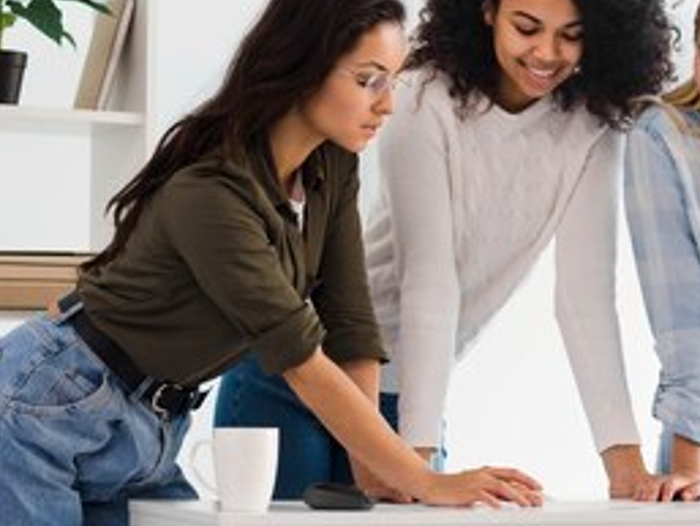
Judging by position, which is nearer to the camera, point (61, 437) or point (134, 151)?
point (61, 437)

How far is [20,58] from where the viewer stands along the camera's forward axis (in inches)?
143

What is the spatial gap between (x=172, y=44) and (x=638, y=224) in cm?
159

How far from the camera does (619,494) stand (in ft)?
8.96

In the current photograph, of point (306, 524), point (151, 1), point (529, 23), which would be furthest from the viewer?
point (151, 1)

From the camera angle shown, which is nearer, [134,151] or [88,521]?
[88,521]

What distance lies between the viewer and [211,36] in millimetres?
4241

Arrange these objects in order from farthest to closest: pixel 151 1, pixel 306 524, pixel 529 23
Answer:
pixel 151 1 > pixel 529 23 > pixel 306 524

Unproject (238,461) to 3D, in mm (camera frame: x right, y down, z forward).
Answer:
(-111, 198, 2287)

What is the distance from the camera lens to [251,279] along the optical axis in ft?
7.70

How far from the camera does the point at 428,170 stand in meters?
2.74

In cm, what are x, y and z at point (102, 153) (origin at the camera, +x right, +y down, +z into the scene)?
(-41, -18, 386)

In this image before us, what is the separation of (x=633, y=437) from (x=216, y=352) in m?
0.59

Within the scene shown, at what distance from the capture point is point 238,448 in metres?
2.28

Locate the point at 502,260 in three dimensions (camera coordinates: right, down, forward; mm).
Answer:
(189, -3, 2811)

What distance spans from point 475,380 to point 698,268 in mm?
1573

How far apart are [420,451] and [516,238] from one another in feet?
0.96

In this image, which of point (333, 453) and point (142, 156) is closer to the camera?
point (333, 453)

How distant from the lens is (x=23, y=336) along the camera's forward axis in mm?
2489

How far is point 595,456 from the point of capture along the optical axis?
4.50 metres

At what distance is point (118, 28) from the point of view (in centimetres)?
371

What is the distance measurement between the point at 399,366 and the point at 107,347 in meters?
0.45

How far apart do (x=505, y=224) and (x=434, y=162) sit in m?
0.13
